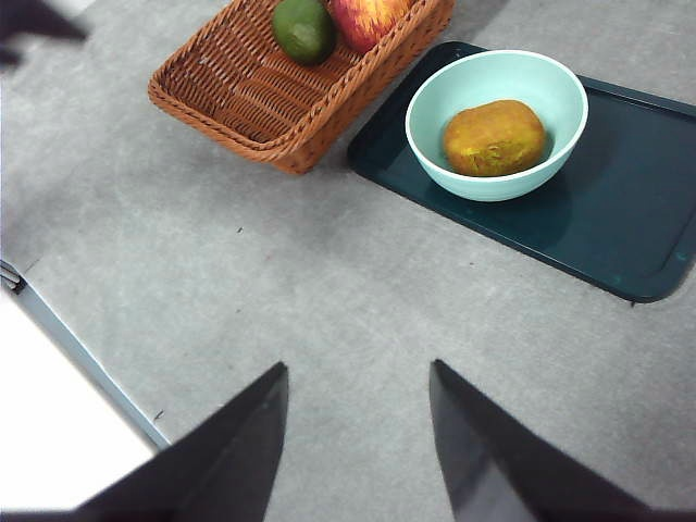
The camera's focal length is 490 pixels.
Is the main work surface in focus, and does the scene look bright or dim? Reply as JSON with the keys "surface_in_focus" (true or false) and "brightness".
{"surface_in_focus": true, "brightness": "bright"}
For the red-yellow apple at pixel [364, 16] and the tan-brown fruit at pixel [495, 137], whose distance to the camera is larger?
the red-yellow apple
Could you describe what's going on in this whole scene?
A grey speckled surface holds a brown woven basket with a green fruit and a red and yellow fruit in it, next to a dark tray with a pale aqua bowl on top. The bowl holds a single brownish-yellow, lumpy item. Two dark gripper fingers reach in from the bottom edge, with nothing between them.
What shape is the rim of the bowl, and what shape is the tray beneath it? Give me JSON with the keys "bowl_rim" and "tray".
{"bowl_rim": "round", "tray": "rectangular with rounded corners"}
